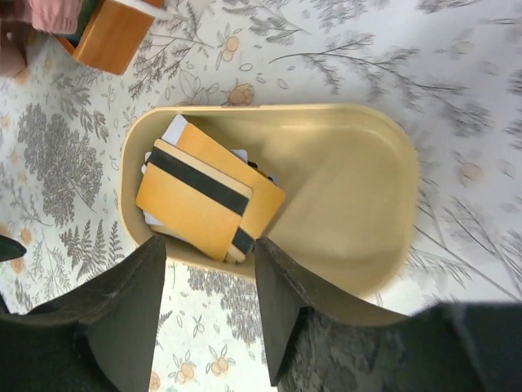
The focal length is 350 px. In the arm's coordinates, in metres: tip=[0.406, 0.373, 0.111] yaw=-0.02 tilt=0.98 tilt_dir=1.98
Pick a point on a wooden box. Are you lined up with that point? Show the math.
Wooden box: at (111, 37)
Spot straight below the gripper: (288, 224)
Offset right in the image ≈ -0.131 m
Offset up in the image ≈ 0.142 m
Image right, in the arm's axes = (cos(yaw), sin(yaw)) = (cos(-0.02), sin(-0.02)) = (1.000, -0.020)
Image up, in the arm's axes = (-sin(yaw), cos(yaw)) = (0.020, 1.000)
Move = offset right * image right + offset up * image up = -0.131 * (1.000, -0.020) + 0.142 * (0.020, 1.000) = (-0.128, 0.145) m
Goal = tip + move = (0.406, 0.373) + (-0.128, 0.145) = (0.278, 0.518) m
Distance to move = sqrt((-0.128)^2 + 0.145^2) = 0.193 m
Lined up (within 0.02 m)? 0.193 >= 0.02, so no
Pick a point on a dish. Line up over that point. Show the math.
Dish: at (351, 261)
Spot straight below the gripper: (288, 224)
Offset right in the image ≈ 0.039 m
Offset up in the image ≈ -0.020 m
Image right, in the arm's axes = (cos(yaw), sin(yaw)) = (cos(-0.02), sin(-0.02)) = (1.000, -0.020)
Image up, in the arm's axes = (-sin(yaw), cos(yaw)) = (0.020, 1.000)
Move = offset right * image right + offset up * image up = 0.039 * (1.000, -0.020) + (-0.020) * (0.020, 1.000) = (0.039, -0.021) m
Goal = tip + move = (0.406, 0.373) + (0.039, -0.021) = (0.445, 0.352) m
Distance to move = sqrt(0.039^2 + (-0.021)^2) = 0.044 m
Lined up before moving (within 0.02 m)? 0.044 >= 0.02, so no
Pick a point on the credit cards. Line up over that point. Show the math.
Credit cards: at (196, 204)
Spot straight below the gripper: (288, 224)
Offset right in the image ≈ -0.054 m
Offset up in the image ≈ 0.013 m
Image right, in the arm's axes = (cos(yaw), sin(yaw)) = (cos(-0.02), sin(-0.02)) = (1.000, -0.020)
Image up, in the arm's axes = (-sin(yaw), cos(yaw)) = (0.020, 1.000)
Move = offset right * image right + offset up * image up = -0.054 * (1.000, -0.020) + 0.013 * (0.020, 1.000) = (-0.054, 0.014) m
Goal = tip + move = (0.406, 0.373) + (-0.054, 0.014) = (0.352, 0.387) m
Distance to move = sqrt((-0.054)^2 + 0.014^2) = 0.056 m
Lined up before moving (within 0.02 m)? 0.056 >= 0.02, so no
